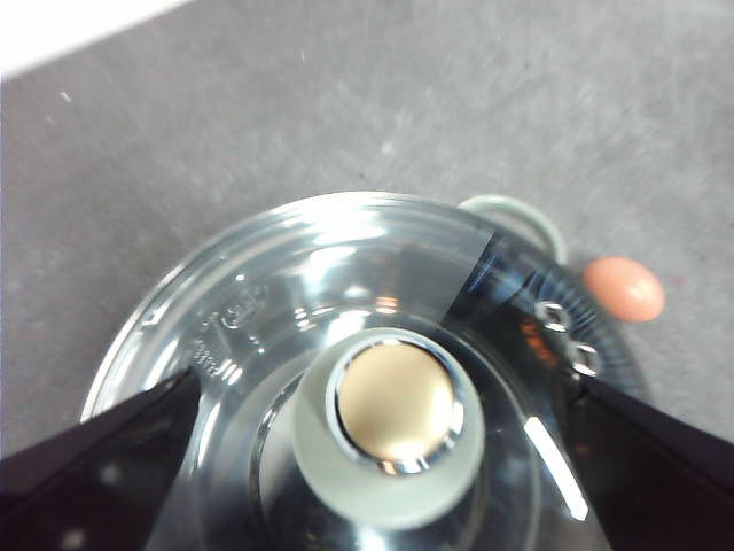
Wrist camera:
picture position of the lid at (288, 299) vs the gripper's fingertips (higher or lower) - higher
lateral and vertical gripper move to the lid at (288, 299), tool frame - 47mm to the left, 39mm down
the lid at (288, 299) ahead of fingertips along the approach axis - 146mm
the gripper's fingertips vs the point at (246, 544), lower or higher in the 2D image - higher
